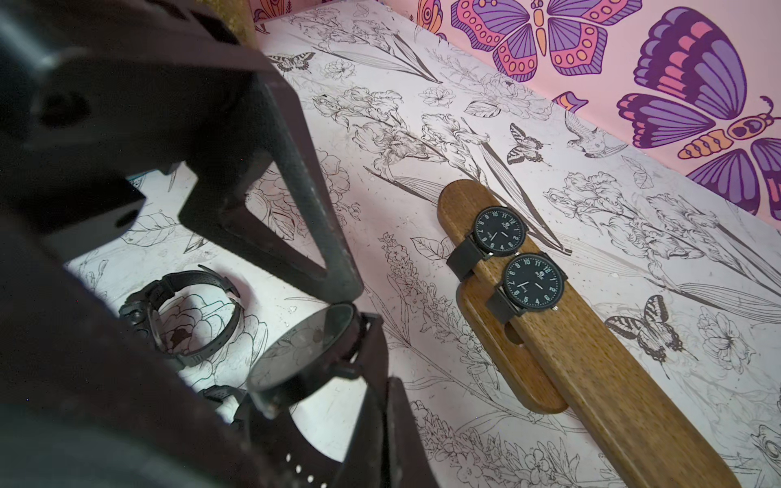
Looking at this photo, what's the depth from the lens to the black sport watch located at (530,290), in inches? Close to 7.9 in.
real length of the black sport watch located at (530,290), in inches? My estimate is 2.3 in.
